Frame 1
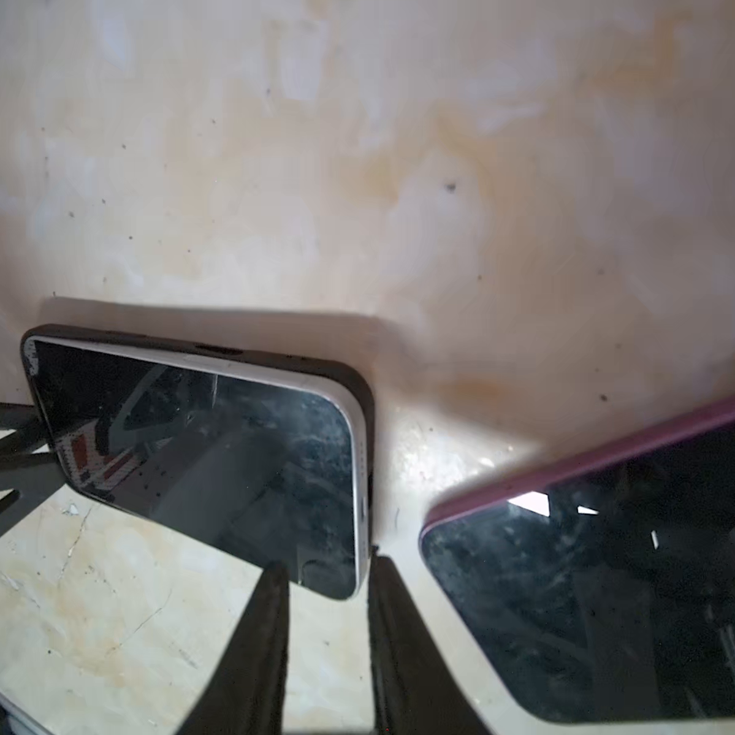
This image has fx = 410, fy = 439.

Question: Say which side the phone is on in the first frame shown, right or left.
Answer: Left

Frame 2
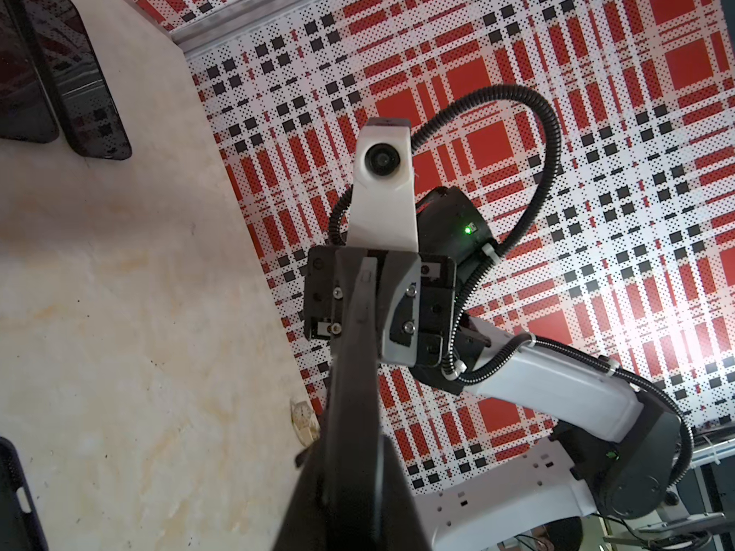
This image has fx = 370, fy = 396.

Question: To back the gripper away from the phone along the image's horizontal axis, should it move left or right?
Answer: Right

